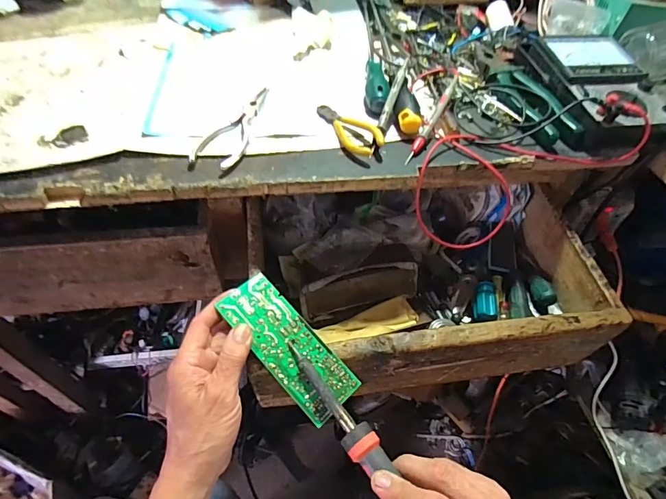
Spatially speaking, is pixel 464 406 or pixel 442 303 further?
pixel 464 406

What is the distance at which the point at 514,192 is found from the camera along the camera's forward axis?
558mm

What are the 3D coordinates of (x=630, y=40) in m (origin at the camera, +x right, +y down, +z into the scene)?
(0.375, -0.263, 0.513)

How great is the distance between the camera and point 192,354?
0.343 meters

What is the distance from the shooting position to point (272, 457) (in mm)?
983

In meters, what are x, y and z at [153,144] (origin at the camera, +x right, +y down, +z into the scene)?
(-0.186, -0.108, 0.420)

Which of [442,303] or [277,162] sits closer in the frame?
[277,162]

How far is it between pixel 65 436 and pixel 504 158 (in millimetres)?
1101

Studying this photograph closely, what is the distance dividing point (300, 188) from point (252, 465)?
806 mm

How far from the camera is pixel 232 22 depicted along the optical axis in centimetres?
59.5

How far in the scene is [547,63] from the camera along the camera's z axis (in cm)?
49.7

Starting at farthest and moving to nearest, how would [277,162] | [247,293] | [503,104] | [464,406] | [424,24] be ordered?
[464,406] > [424,24] > [503,104] > [277,162] > [247,293]

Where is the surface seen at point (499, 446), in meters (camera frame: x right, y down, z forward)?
(0.378, 0.448, 0.925)

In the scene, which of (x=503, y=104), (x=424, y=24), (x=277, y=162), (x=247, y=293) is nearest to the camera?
(x=247, y=293)

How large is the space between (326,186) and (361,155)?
0.053m

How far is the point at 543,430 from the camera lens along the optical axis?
2.854ft

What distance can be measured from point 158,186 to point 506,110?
1.313 ft

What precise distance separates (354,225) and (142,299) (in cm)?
29.9

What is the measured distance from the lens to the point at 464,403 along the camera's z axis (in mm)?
906

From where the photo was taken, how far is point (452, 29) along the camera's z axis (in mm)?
605

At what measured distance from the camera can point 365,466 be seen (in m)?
0.306

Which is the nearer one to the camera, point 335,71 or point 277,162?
point 277,162

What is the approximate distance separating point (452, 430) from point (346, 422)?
80.9 cm
